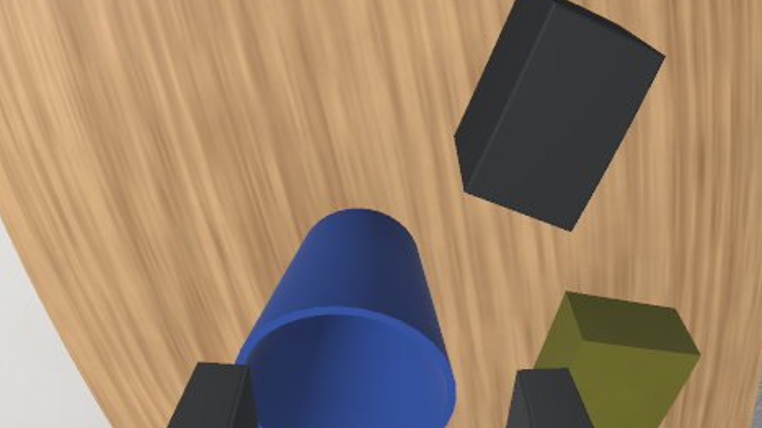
How far should you strafe to line up with the cup?

left 1.4cm

How far should you strafe to line up with the box at (552, 107)?

right 5.2cm

How far should you strafe to line up with the block at (620, 360)?

right 10.2cm

